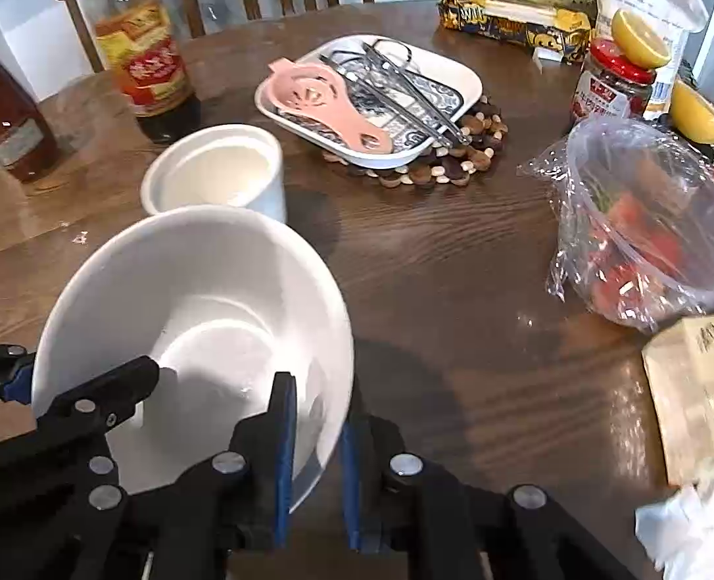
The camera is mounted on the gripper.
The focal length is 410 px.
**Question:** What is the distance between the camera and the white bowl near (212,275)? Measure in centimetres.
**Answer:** 15.1

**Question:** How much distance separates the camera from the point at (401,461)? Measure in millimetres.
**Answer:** 81

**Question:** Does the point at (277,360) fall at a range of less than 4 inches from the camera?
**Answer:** no

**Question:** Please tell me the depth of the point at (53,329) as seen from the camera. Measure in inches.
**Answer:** 4.5

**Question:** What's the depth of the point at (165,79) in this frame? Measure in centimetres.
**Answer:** 27.5

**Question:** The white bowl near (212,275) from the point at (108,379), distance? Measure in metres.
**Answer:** 0.057

